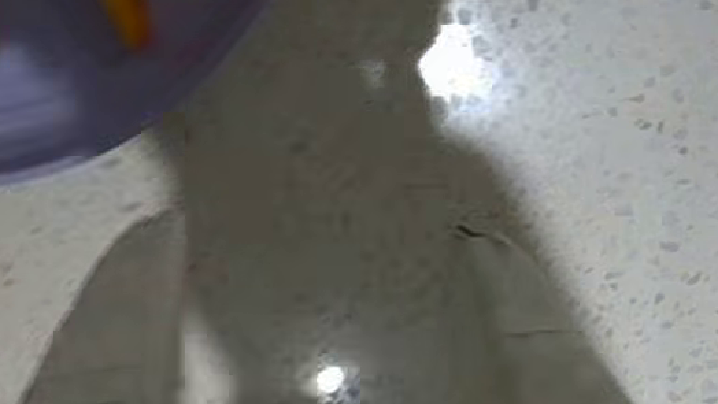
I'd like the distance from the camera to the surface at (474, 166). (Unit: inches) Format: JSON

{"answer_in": 10.0}

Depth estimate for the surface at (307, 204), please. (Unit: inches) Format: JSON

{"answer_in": 10.1}

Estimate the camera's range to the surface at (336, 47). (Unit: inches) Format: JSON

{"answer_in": 9.5}

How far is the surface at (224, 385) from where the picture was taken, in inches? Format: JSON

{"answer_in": 11.0}

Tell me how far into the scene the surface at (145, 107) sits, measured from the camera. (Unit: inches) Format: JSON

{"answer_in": 8.8}

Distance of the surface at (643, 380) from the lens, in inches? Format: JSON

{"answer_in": 11.0}

